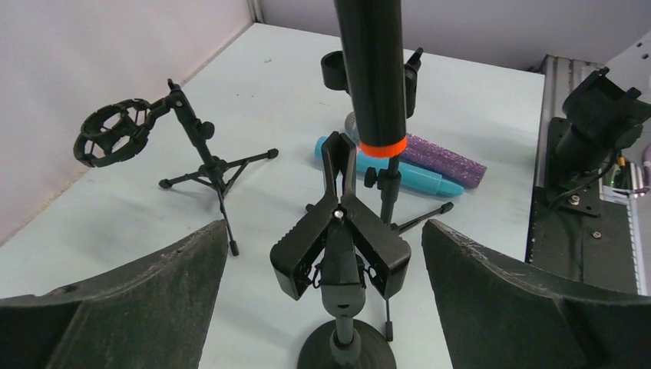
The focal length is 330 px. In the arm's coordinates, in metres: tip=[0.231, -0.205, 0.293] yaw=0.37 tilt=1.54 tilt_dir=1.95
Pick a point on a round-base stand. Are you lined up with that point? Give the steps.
Round-base stand: pixel (383, 354)
Going straight down, the gripper lands at: (324, 227)
Gap right in the image ≈ 0.041 m
Gap up in the image ≈ 0.002 m
Image right, in the arm's axes = (cos(yaw), sin(yaw)) = (cos(0.37), sin(0.37)) = (0.932, 0.362)
Image up, in the arm's axes = (-sin(yaw), cos(yaw)) = (-0.362, 0.932)
Move = gap right · image right + gap up · image up = 0.041 · (0.932, 0.362) + 0.002 · (-0.362, 0.932) = (0.037, 0.017) m
Target = tip + move = (0.231, -0.205) + (0.037, 0.017) = (0.268, -0.188) m
Distance to move = √(0.037² + 0.017²) = 0.041 m
Lined up (within 0.02 m)? 0.041 ≥ 0.02, so no
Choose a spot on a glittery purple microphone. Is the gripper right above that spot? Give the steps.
Glittery purple microphone: pixel (424, 153)
Going straight down, the gripper lands at: (324, 227)
Gap right in the image ≈ 0.131 m
Gap up in the image ≈ 0.282 m
Image right, in the arm's axes = (cos(yaw), sin(yaw)) = (cos(0.37), sin(0.37)) = (0.932, 0.362)
Image up, in the arm's axes = (-sin(yaw), cos(yaw)) = (-0.362, 0.932)
Move = gap right · image right + gap up · image up = 0.131 · (0.932, 0.362) + 0.282 · (-0.362, 0.932) = (0.020, 0.310) m
Target = tip + move = (0.231, -0.205) + (0.020, 0.310) = (0.251, 0.105) m
Distance to move = √(0.020² + 0.310²) = 0.311 m
Lined up (within 0.02 m)? 0.311 ≥ 0.02, so no
